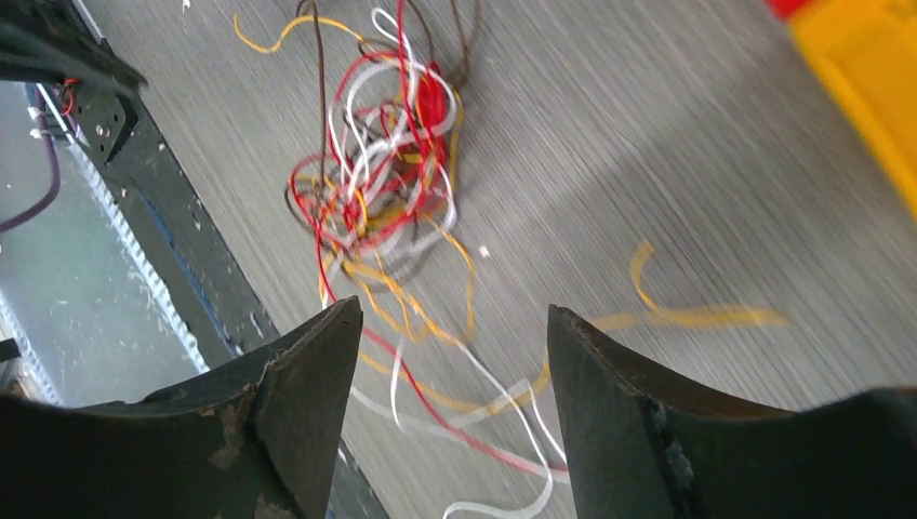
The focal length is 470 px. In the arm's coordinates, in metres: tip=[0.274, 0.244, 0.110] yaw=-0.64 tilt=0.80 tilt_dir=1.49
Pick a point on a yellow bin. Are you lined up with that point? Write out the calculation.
Yellow bin: at (854, 35)
Going straight down, the gripper lands at: (551, 254)
Gap right in the picture ≈ 0.099 m
Gap up in the picture ≈ 0.083 m
Picture right, in the arm's axes = (cos(yaw), sin(yaw)) = (cos(-0.64), sin(-0.64)) = (0.802, -0.597)
Picture up, in the arm's axes = (-sin(yaw), cos(yaw)) = (0.597, 0.802)
Move = gap right · picture right + gap up · picture up = 0.099 · (0.802, -0.597) + 0.083 · (0.597, 0.802) = (0.129, 0.007) m
New position = tip + move = (0.274, 0.244) + (0.129, 0.007) = (0.403, 0.251) m
Distance to move = √(0.129² + 0.007²) = 0.129 m
Lined up (within 0.02 m)? 0.129 ≥ 0.02, so no
